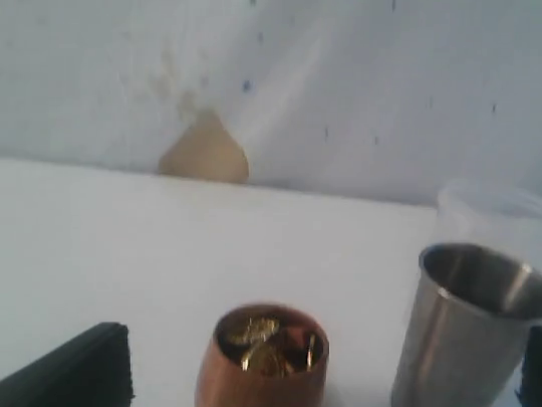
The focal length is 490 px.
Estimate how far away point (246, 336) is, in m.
0.295
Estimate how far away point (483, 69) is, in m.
0.654
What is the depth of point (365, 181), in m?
0.700
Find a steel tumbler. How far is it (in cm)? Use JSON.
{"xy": [467, 343], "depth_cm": 28.1}
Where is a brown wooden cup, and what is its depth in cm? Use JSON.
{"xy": [262, 382], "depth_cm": 25.1}
